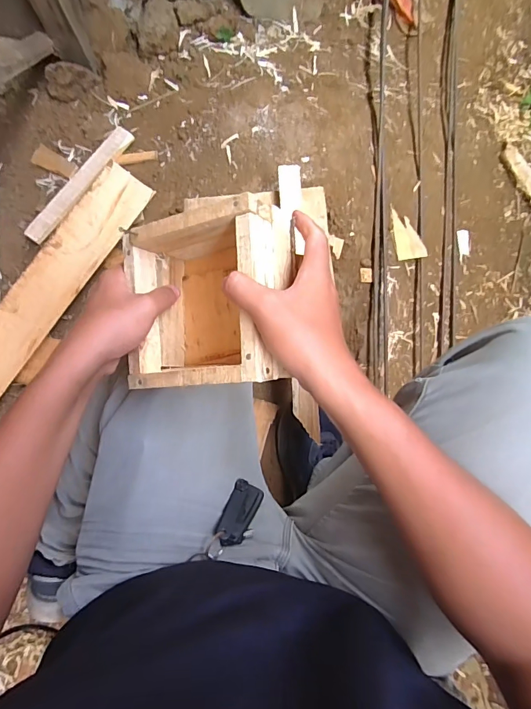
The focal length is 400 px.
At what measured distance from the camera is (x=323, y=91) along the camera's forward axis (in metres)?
0.822

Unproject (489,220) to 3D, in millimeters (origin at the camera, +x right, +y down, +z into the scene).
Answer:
(476, -284, 858)

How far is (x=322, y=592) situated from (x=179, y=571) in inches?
4.94

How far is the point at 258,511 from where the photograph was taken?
17.85 inches

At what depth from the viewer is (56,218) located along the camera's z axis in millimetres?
762

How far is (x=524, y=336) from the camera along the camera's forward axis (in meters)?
0.327

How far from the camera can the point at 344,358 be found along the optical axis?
0.306 meters

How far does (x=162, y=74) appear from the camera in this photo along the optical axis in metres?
0.812

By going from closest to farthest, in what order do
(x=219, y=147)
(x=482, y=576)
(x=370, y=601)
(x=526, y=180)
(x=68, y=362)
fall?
(x=482, y=576), (x=68, y=362), (x=370, y=601), (x=219, y=147), (x=526, y=180)

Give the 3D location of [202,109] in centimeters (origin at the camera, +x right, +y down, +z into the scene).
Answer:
(-12.3, -47.4, 78.3)

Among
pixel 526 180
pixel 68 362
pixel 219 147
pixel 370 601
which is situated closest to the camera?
pixel 68 362

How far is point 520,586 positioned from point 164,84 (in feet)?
3.143

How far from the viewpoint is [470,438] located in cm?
33.4

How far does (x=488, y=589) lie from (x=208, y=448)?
0.282 m

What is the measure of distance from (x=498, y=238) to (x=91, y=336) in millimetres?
854

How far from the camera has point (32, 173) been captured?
2.703 ft

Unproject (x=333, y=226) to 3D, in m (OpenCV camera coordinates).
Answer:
(0.124, -0.233, 0.735)

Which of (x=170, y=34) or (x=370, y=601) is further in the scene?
(x=170, y=34)

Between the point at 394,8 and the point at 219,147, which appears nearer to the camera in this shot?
the point at 219,147

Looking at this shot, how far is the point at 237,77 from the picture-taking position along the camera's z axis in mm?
796

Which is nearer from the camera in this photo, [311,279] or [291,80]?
[311,279]

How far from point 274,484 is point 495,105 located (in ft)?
3.212

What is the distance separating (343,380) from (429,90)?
0.915 metres
